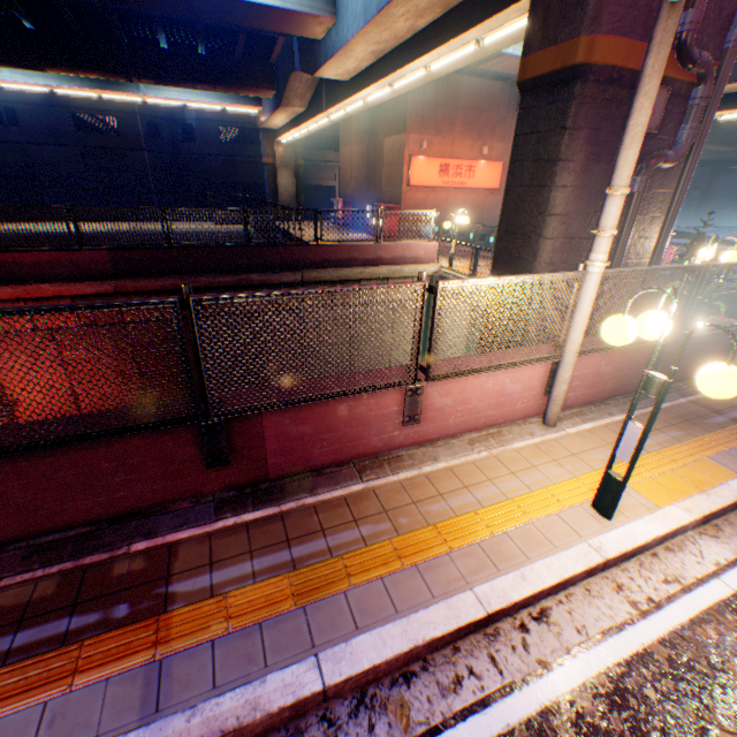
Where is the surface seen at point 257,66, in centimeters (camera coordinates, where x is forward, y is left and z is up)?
(2002, 604, 1642)

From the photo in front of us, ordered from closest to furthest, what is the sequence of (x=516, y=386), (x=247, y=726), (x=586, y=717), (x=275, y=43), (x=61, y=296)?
(x=247, y=726) → (x=586, y=717) → (x=516, y=386) → (x=61, y=296) → (x=275, y=43)

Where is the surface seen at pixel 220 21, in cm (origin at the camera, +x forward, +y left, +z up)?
(1195, 480, 1125)

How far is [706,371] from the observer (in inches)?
113

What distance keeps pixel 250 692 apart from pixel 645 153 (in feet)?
29.0

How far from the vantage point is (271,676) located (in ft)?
8.46

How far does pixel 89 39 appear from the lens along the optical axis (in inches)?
681

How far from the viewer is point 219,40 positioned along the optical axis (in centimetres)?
1819

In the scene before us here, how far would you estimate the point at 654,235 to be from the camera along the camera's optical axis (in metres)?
7.18

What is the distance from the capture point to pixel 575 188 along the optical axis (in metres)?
6.01

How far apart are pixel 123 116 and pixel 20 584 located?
44.8 metres

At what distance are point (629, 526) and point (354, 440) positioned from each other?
10.1 feet

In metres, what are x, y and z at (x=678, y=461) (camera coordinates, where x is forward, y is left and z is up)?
(4.85, -4.08, -1.22)

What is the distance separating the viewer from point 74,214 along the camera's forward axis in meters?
10.9

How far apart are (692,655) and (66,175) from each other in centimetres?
4867

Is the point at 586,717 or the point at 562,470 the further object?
the point at 562,470

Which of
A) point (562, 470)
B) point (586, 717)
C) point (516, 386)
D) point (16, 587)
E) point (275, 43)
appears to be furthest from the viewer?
point (275, 43)

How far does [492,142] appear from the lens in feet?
75.9

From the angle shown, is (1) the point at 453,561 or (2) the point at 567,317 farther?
(2) the point at 567,317

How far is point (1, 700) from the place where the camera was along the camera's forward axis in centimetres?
241

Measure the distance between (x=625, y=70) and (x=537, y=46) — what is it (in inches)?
54.1

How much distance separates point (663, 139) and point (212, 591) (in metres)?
9.13

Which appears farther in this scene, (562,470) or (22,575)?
(562,470)
